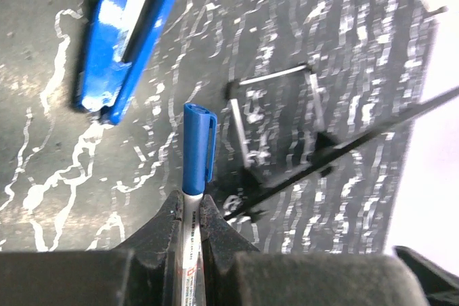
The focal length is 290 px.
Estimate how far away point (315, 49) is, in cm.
41.9
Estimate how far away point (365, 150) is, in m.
0.554
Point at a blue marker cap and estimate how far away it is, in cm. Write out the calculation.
Location: (200, 120)
Edge pixels: (198, 194), (200, 106)
Size in pixels = sqrt((200 - 198)^2 + (194 - 106)^2) = 88 px
Physical size: about 4.0 cm
Depth = focal length * physical size / size in pixels = 290 * 4.0 / 88 = 13.2 cm
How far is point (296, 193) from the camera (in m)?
0.439
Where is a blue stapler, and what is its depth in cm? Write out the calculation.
Location: (128, 22)
Edge pixels: (89, 40), (145, 64)
Size in pixels = sqrt((145 - 89)^2 + (64 - 40)^2) = 61 px
Physical size: about 4.5 cm
Depth = focal length * physical size / size in pixels = 290 * 4.5 / 61 = 21.4 cm
